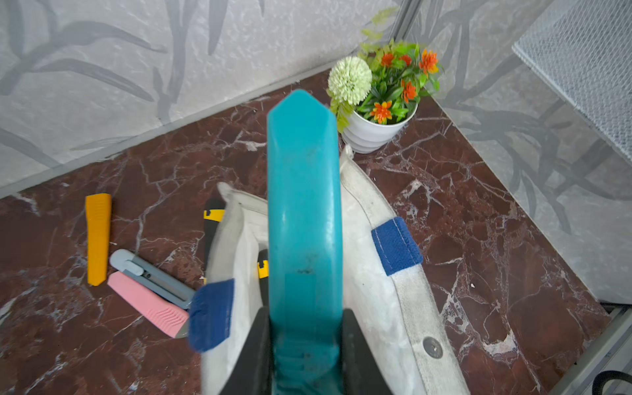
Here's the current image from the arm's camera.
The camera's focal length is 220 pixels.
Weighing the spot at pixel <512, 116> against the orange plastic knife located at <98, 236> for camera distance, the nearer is the orange plastic knife located at <98, 236>.
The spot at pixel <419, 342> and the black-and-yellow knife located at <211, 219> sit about 33.6 cm from each other.
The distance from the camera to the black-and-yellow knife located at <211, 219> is 37.7 cm.
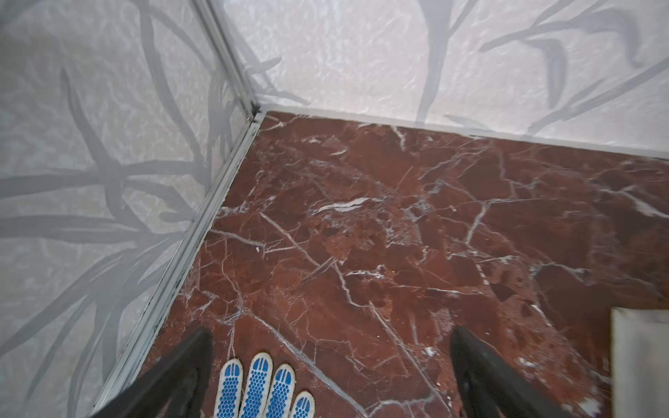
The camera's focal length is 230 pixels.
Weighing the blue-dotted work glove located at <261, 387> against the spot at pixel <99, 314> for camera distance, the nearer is the blue-dotted work glove located at <261, 387>.
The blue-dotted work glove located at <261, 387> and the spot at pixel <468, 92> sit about 53.8 cm from each other.
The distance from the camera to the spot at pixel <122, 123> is 32.3 cm.
